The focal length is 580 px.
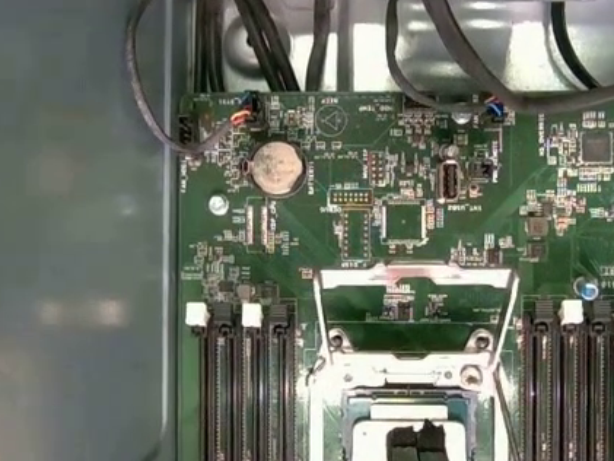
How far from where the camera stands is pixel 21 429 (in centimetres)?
14.4

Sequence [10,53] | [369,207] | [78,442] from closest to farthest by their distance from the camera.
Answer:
[10,53] → [78,442] → [369,207]

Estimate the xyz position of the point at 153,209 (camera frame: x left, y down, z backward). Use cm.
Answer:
(5.6, -0.8, -21.8)

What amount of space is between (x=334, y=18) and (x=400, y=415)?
161 mm

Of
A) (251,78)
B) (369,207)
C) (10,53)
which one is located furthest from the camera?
(251,78)

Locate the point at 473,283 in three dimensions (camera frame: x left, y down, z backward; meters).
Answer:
(-0.064, 0.020, -0.218)

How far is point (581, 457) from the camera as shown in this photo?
0.21 meters

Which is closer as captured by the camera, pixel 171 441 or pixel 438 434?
pixel 438 434

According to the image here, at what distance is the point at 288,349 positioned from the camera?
22.5cm

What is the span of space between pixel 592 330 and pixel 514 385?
0.120ft

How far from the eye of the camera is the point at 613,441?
206 millimetres

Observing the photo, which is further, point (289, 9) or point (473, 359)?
point (289, 9)

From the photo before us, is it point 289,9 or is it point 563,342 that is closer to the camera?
point 563,342

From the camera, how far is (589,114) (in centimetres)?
21.0

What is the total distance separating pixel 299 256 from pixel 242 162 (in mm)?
42

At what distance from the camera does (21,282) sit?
143 millimetres

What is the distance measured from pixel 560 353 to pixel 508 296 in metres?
0.03

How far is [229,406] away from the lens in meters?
0.23

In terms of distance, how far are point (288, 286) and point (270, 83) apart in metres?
0.08

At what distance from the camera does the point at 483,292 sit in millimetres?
217

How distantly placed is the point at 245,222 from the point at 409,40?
0.10 meters

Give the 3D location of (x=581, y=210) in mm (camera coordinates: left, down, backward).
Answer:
(-105, -7, -212)

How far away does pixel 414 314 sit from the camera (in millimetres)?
222
